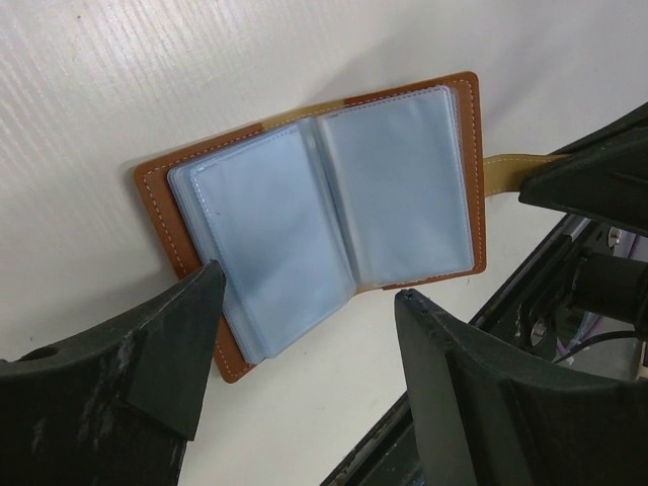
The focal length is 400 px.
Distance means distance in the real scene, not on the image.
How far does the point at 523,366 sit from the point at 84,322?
0.471ft

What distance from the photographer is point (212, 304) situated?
14.1 centimetres

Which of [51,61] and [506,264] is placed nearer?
[51,61]

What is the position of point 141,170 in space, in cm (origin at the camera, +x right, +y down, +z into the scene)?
(-6.7, -2.8, 14.2)

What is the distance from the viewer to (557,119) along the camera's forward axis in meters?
0.335

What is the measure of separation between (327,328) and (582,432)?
17.4 cm

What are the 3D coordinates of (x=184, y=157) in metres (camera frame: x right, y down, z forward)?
(-0.054, -0.035, 0.151)

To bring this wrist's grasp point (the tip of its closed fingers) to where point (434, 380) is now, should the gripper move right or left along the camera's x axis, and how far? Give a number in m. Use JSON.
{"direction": "right", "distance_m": 0.034}

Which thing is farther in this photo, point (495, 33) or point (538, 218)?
point (538, 218)

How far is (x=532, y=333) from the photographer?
0.377 metres

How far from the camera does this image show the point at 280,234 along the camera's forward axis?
0.179m

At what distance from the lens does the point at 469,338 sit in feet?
0.304

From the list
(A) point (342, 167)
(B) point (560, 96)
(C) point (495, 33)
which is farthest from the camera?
(B) point (560, 96)

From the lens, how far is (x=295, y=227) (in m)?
0.182

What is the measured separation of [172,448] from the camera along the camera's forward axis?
0.105 metres

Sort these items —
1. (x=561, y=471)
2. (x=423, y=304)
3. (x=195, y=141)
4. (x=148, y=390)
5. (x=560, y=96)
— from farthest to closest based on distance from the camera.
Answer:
(x=560, y=96) > (x=195, y=141) > (x=423, y=304) > (x=148, y=390) > (x=561, y=471)

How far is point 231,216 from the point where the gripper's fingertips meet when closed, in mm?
47

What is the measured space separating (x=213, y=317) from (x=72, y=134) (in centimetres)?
7.7

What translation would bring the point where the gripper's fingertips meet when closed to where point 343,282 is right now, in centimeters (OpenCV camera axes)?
(1.5, 0.0, 5.8)

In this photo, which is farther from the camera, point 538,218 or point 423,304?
point 538,218

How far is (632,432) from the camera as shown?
0.042 metres

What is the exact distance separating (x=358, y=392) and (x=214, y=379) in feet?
0.337

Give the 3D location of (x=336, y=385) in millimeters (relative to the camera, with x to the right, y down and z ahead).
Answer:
(6, 81, 234)

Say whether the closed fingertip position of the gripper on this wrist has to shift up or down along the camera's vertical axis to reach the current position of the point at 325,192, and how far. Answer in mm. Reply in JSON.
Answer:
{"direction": "up", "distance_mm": 45}

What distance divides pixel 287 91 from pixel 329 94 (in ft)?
0.078

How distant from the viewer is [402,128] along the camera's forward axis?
0.558ft

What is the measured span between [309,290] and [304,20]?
0.122m
